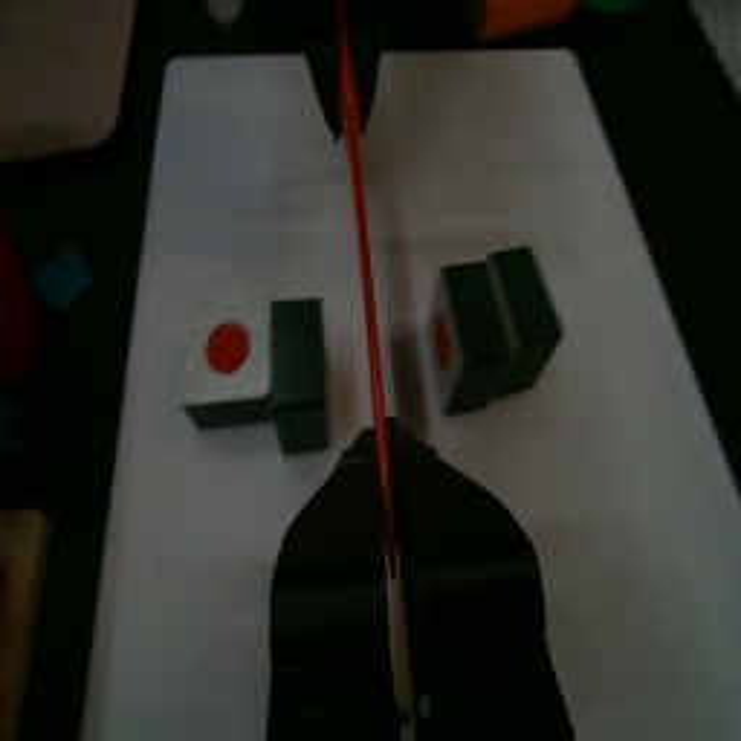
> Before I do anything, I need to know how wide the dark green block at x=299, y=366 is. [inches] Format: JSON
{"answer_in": 0.6}
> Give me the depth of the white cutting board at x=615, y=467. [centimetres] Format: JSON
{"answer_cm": 18.5}
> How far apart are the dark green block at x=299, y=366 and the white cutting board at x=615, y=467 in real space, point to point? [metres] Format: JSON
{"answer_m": 0.134}
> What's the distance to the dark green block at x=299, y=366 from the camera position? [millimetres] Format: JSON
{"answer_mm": 152}
